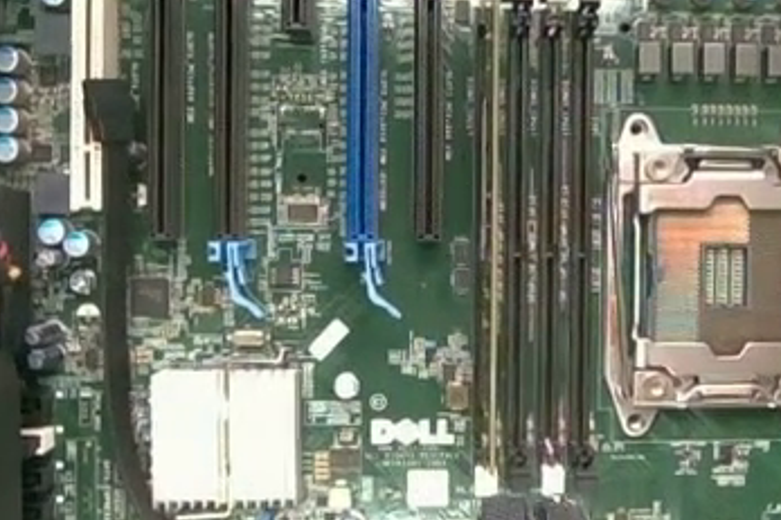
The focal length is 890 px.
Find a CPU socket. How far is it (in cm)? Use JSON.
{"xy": [723, 235], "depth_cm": 28.4}
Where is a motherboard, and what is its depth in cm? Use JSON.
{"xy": [509, 187], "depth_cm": 28.0}
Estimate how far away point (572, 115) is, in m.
0.28
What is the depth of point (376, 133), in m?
0.28
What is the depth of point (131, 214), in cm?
27.7
